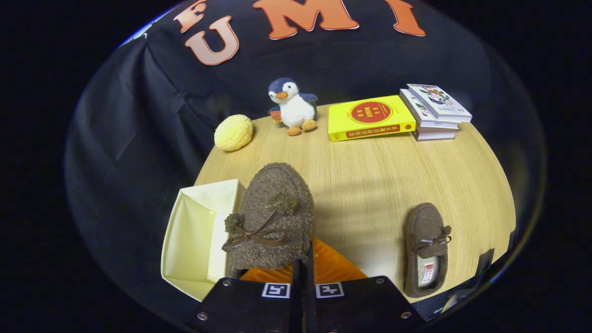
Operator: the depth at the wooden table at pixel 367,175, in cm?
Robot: The wooden table at pixel 367,175 sits about 39.0 centimetres away.
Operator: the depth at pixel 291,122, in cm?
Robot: Pixel 291,122 sits about 56.8 centimetres away.
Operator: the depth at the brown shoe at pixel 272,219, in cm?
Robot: The brown shoe at pixel 272,219 sits about 12.1 centimetres away.
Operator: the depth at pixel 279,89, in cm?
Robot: Pixel 279,89 sits about 48.5 centimetres away.
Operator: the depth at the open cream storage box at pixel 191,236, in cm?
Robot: The open cream storage box at pixel 191,236 sits about 32.6 centimetres away.
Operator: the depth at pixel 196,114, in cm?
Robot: Pixel 196,114 sits about 90.5 centimetres away.
